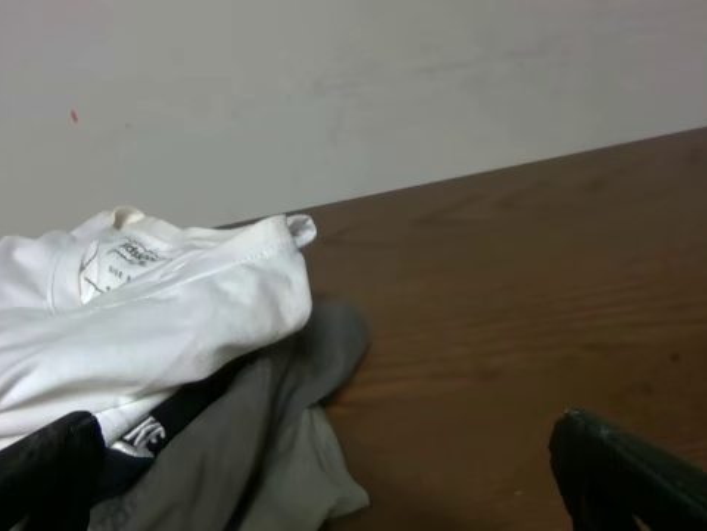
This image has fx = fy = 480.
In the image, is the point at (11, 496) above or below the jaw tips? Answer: In the image, the point at (11, 496) is below the jaw tips.
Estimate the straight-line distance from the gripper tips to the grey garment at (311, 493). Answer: 17.0 cm away.
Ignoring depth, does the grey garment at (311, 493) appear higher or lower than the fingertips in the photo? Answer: The grey garment at (311, 493) is lower in the photo.
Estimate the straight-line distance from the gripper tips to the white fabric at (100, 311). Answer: 18.4 cm away.
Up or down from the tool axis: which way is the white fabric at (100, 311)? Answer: Move down.
